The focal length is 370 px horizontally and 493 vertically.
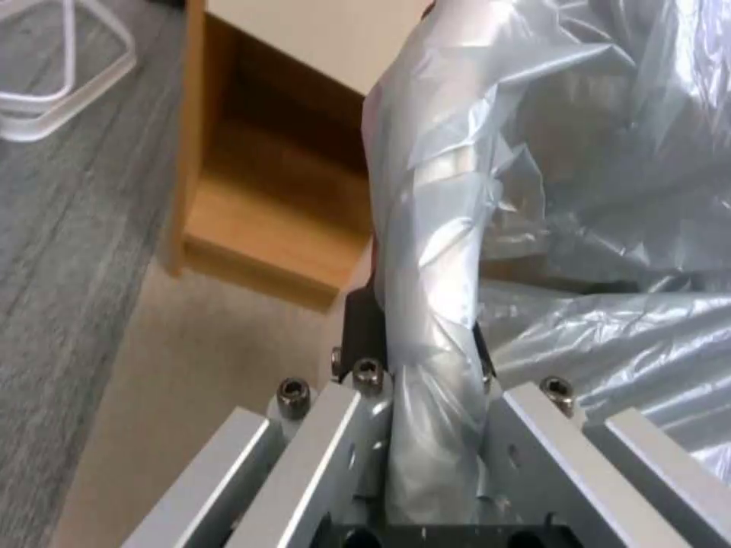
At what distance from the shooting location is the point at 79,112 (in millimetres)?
536

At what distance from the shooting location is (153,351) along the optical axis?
43.2 centimetres

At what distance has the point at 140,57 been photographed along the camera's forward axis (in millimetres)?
641

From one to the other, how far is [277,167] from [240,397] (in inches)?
10.22

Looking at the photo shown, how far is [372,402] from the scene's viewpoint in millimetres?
95

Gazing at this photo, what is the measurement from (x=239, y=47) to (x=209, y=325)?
34.9 centimetres

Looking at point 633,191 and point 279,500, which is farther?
point 633,191

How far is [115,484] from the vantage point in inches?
14.17

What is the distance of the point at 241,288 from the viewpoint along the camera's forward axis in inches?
20.41

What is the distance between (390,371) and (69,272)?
1.583 feet

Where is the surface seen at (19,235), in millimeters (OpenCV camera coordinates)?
(-401, -32, 425)

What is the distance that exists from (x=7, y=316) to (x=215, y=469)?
0.464 metres

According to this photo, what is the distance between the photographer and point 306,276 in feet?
1.620

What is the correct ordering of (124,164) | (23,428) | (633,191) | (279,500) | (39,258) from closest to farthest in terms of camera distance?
(279,500) < (633,191) < (23,428) < (39,258) < (124,164)

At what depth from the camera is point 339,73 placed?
328mm

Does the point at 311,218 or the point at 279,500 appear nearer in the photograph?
the point at 279,500

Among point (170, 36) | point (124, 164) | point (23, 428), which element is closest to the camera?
point (23, 428)

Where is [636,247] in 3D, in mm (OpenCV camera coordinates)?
(136, -9, 185)

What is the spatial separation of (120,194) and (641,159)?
57.3cm

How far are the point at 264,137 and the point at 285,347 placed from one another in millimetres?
251

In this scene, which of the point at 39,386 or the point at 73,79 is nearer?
the point at 39,386

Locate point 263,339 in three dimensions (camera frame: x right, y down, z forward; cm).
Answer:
(-13.9, 6.7, 50.0)

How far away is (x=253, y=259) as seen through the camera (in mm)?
471
